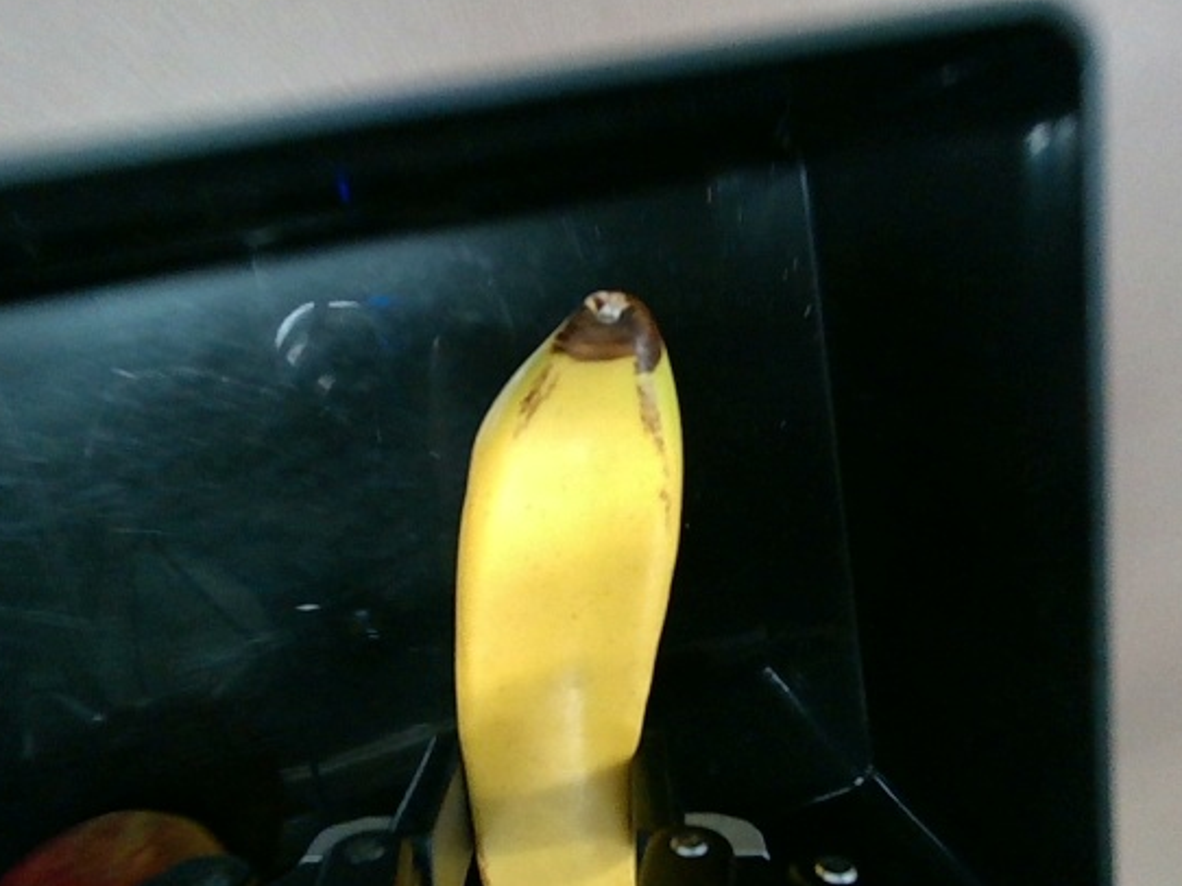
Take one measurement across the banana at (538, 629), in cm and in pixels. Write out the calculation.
Actual span ≈ 3.5 cm
Opposite edges: (456, 620), (657, 644)
Span in pixels = √((657 − 456)² + (644 − 620)²) = 202 px
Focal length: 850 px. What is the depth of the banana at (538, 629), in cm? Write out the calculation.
Distance = focal length × actual span ÷ span in pixels = 850 × 3.5 ÷ 202 = 14.7 cm
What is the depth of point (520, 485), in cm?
13.4
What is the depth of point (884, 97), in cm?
19.4
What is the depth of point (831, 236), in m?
0.231
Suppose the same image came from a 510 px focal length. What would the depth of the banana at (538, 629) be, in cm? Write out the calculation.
Distance = focal length × actual span ÷ span in pixels = 510 × 3.5 ÷ 202 = 8.8 cm
